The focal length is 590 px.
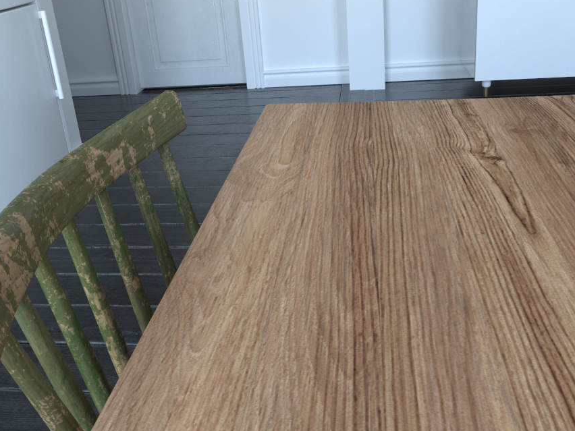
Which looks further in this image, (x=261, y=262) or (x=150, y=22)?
(x=150, y=22)

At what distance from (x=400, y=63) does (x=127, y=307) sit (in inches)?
106

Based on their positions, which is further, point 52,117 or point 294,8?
point 294,8

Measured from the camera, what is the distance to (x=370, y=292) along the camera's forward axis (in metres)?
0.51

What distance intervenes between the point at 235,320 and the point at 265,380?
74 mm

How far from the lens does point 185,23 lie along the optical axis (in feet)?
12.9

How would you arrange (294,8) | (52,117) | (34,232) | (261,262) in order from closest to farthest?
(34,232) → (261,262) → (52,117) → (294,8)

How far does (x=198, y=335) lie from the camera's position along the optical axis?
468 millimetres

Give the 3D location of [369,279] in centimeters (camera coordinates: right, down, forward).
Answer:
(7, 5, 52)

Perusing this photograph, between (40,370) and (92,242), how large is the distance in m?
0.68

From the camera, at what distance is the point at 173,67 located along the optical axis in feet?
13.4

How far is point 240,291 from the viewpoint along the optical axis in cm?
52

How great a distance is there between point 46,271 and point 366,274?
0.28 metres

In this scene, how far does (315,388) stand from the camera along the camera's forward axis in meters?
0.41

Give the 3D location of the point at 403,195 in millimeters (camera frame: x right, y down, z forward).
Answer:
(130, -22, 669)

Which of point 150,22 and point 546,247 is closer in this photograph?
point 546,247

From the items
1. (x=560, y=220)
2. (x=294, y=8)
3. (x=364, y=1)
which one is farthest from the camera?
(x=294, y=8)

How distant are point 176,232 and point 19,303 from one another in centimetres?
178

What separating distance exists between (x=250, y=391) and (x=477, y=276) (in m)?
0.22

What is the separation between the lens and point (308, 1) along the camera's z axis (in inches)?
147

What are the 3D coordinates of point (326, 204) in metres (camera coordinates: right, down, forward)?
(0.04, -0.01, 0.66)

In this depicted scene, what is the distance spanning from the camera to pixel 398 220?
62 centimetres

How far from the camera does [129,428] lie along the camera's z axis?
39cm
